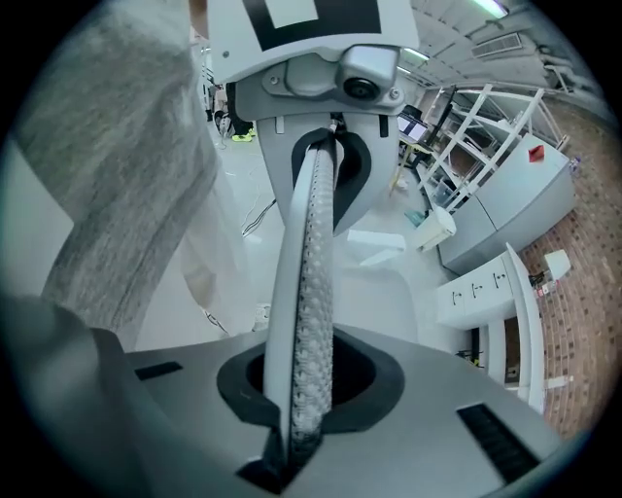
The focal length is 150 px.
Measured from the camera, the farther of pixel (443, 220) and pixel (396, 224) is pixel (396, 224).
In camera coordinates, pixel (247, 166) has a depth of 1.347 m.
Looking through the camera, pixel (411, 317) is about 0.919 m away.
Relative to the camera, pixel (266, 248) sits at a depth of 0.942 m.
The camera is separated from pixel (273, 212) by 1.105 m.
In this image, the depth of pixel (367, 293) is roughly 0.941 m.
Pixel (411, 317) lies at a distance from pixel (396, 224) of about 0.923 m.
